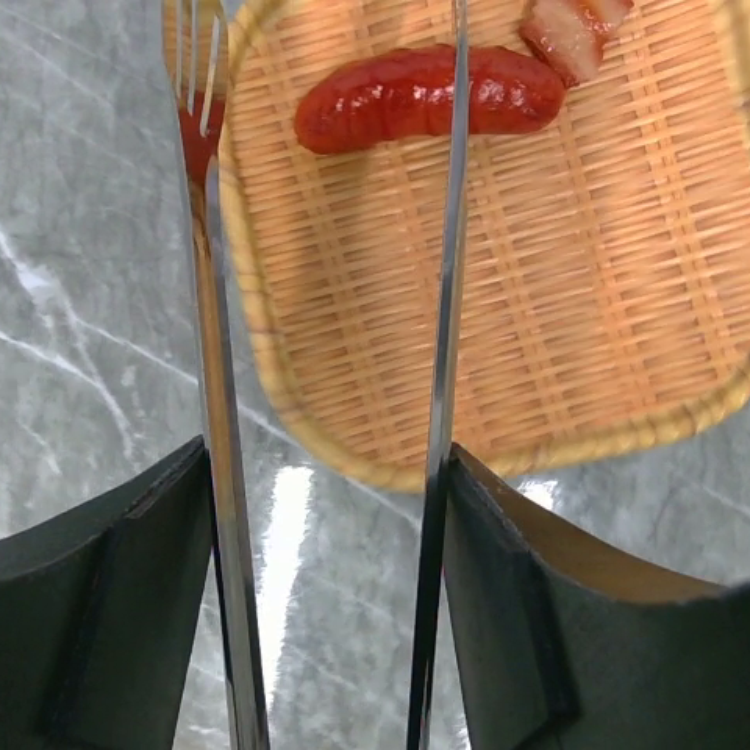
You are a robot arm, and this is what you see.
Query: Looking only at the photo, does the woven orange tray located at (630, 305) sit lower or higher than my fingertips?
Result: higher
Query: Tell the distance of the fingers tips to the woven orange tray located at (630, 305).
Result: 14.5 cm
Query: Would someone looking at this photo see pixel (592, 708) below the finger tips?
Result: yes
